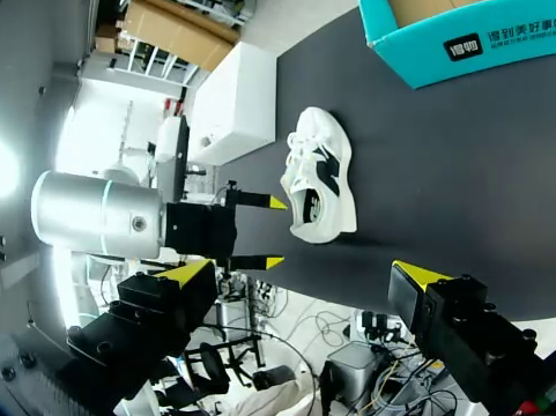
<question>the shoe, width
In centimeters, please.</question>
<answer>12.9 cm, roughly.</answer>
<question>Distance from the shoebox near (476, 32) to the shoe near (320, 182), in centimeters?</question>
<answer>About 35.5 cm apart.</answer>
